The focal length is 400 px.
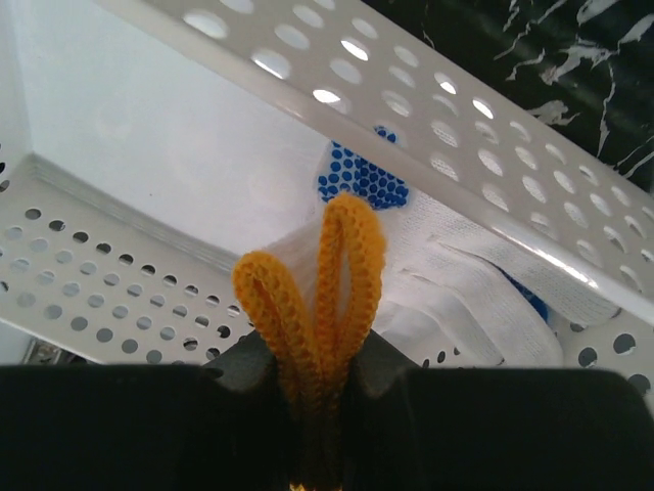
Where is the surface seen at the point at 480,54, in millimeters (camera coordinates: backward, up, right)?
(-136, 67, 56)

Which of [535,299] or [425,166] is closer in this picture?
[425,166]

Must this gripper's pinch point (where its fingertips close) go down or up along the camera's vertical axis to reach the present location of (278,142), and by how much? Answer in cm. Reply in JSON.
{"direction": "up", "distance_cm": 6.7}

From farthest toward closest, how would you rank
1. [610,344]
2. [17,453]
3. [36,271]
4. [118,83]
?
[36,271] → [118,83] → [610,344] → [17,453]

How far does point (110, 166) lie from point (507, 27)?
201 mm

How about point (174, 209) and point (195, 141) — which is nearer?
point (195, 141)

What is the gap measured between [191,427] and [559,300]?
17.8 cm

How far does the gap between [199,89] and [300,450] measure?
15.0 cm

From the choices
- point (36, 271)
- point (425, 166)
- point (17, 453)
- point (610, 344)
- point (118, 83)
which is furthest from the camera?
point (36, 271)

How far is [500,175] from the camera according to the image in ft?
0.34

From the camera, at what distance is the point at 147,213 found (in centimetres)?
24.4

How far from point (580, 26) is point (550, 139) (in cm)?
3.5

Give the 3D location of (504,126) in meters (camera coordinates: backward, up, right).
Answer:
(-0.124, 0.038, 0.058)

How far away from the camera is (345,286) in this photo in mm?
86

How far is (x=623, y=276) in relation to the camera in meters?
0.10

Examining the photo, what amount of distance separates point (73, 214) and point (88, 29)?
0.12m

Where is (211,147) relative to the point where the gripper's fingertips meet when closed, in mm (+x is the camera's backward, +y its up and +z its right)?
(-45, 68, -52)

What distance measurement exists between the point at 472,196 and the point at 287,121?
0.11 m

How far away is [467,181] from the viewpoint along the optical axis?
91 mm

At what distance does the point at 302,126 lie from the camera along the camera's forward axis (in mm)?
172

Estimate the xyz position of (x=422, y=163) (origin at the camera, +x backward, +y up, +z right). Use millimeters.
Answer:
(-81, 17, 21)

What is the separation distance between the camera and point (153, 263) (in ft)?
0.84

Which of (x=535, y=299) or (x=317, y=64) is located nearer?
(x=317, y=64)

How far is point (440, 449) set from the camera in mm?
30

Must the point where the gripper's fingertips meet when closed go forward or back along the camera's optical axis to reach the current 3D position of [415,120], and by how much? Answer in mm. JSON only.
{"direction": "back", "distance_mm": 51}

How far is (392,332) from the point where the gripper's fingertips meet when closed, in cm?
13.8

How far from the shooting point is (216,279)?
0.877ft
